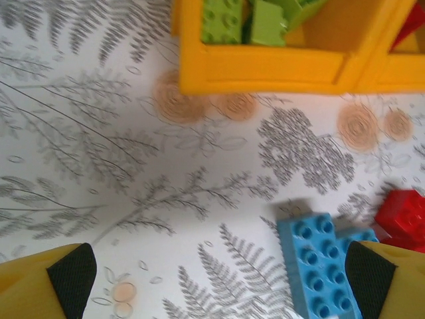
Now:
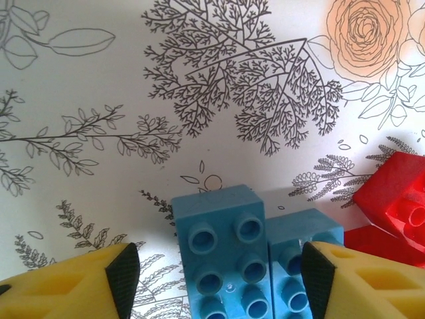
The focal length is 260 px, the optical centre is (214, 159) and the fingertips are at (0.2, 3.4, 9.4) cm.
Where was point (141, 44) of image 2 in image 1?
[257, 142]
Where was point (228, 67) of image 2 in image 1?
[297, 151]
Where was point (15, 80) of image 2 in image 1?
[205, 162]
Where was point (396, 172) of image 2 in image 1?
[395, 202]
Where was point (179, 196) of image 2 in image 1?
[280, 219]
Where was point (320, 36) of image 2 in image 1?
[336, 133]
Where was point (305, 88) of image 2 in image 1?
[334, 158]
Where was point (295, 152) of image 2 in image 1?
[336, 192]
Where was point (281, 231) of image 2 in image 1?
[340, 235]
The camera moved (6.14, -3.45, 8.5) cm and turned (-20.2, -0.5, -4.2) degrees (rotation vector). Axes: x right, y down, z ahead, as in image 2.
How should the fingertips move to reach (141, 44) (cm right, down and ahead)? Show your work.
Match in image 1: (257, 142)
Lens distortion: small
Corrected for the turn = (257, 142) rotated by (20.2, 0.5, 4.2) degrees = (268, 47)
Shift in x = 268 - 141 = 127 px
Pixels from centre = 268 - 214 = 54 px
Depth = (focal length * move right - pixels from centre * move ahead) / shift = (260 * 6.14 - 54 * 8.5) / 127 = (1596.4 - 459) / 127 = 1137.4 / 127 = 9.0 cm
Right of the camera = (x - centre x) * depth / focal length = (141 - 214) * 9.0 / 260 = -2.5 cm
Down from the camera = (y - centre y) * depth / focal length = (44 - 159) * 9.0 / 260 = -4.0 cm
From the fingertips = (right, down, depth) - fingertips = (-2.5, -4.0, 9.0) - (0.2, 3.4, 9.4) = (-2.7, -7.4, -0.4) cm
Would closing now pinch that exact spot? no
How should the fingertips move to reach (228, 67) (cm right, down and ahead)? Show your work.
Match in image 1: (297, 151)
Lens distortion: small
Corrected for the turn = (297, 151) rotated by (20.2, 0.5, 4.2) degrees = (310, 61)
Shift in x = 310 - 228 = 82 px
Pixels from centre = 310 - 214 = 96 px
Depth = (focal length * move right - pixels from centre * move ahead) / shift = (260 * 6.14 - 96 * 8.5) / 82 = (1596.4 - 816) / 82 = 780.4 / 82 = 9.5 cm
Right of the camera = (x - centre x) * depth / focal length = (228 - 214) * 9.5 / 260 = 0.5 cm
Down from the camera = (y - centre y) * depth / focal length = (67 - 159) * 9.5 / 260 = -3.4 cm
From the fingertips = (right, down, depth) - fingertips = (0.5, -3.4, 9.5) - (0.2, 3.4, 9.4) = (0.3, -6.8, 0.1) cm
Would closing now pinch that exact spot? no
